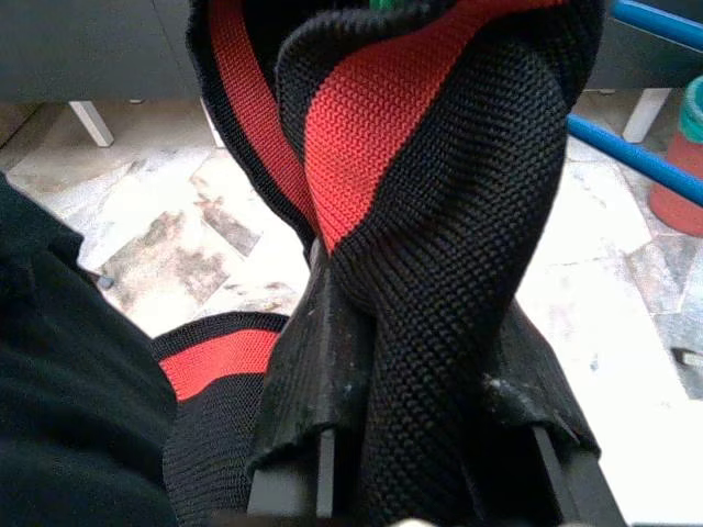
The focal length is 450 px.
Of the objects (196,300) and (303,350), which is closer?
(303,350)

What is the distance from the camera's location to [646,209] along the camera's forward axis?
951mm

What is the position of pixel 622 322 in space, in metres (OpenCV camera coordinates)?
(0.502, 0.115, 0.817)

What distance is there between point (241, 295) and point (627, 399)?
2.485ft

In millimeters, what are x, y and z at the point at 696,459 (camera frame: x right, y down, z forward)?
(527, 303, 676)

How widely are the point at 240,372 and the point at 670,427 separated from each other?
0.849 m

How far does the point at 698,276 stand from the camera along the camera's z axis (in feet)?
2.782

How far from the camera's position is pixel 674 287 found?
2.761 ft

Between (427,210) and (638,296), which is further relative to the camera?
(638,296)

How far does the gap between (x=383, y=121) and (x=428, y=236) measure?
0.016 meters

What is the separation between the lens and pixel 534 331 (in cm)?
6.9

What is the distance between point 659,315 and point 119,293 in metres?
1.133

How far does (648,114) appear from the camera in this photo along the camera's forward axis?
3.629 feet

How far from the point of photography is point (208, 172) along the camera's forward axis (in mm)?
1266

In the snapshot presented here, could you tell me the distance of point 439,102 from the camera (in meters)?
0.056

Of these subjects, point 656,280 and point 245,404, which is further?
point 656,280

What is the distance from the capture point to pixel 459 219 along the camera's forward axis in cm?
5.4
